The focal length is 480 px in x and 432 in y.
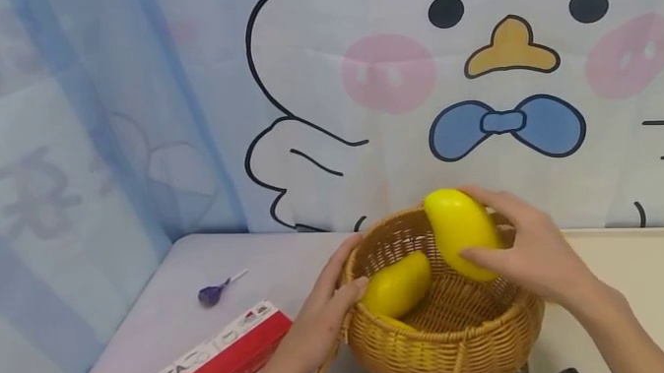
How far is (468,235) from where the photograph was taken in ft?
1.604

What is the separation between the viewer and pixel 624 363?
380 millimetres

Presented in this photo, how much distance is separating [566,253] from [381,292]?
0.248 m

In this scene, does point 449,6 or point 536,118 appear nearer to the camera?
point 449,6

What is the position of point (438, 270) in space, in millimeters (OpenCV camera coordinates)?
(152, 131, 681)

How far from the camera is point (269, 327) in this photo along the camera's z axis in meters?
0.631

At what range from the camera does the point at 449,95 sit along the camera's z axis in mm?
580

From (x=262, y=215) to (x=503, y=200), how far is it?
425mm

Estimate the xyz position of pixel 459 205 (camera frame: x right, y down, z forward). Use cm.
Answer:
(13.5, 2.3, 49.8)

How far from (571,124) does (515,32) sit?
15.3 centimetres

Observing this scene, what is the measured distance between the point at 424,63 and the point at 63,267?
0.502 meters

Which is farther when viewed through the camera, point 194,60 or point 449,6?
point 194,60

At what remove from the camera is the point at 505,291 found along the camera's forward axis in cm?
59.9

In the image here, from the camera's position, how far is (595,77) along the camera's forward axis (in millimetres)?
530

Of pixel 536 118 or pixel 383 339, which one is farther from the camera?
pixel 536 118

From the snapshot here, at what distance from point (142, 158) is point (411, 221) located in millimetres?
401

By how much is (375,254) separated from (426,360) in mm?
199

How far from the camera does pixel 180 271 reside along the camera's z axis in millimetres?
758

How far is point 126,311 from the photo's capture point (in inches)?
28.66

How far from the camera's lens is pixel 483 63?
560 millimetres

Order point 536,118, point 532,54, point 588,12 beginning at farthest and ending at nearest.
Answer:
point 536,118 > point 532,54 > point 588,12

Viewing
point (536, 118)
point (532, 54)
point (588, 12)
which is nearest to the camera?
point (588, 12)

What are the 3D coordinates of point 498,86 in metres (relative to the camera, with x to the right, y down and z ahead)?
(0.215, -0.142, 0.587)
